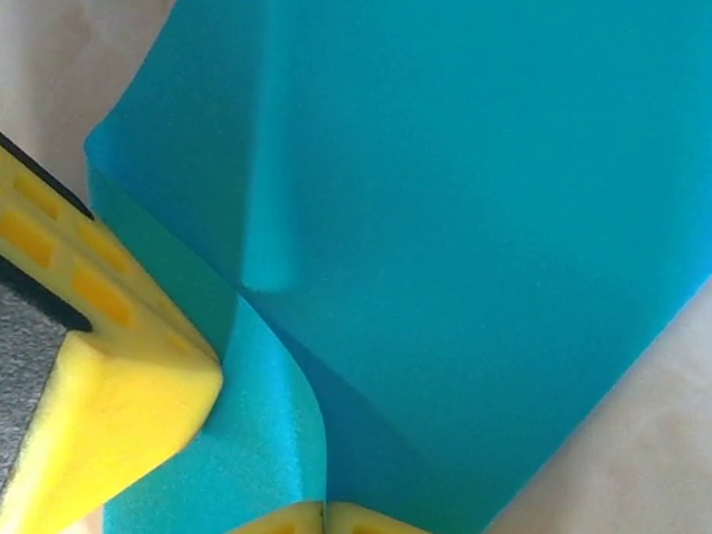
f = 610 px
[request] Which is farther out, point (675, 175) or point (268, 217)?
[reply] point (268, 217)
[request] Which is farther out, point (404, 229) or point (99, 389)?
[reply] point (404, 229)
[request] Which is farther out, point (302, 33) or point (698, 16)?
[reply] point (302, 33)
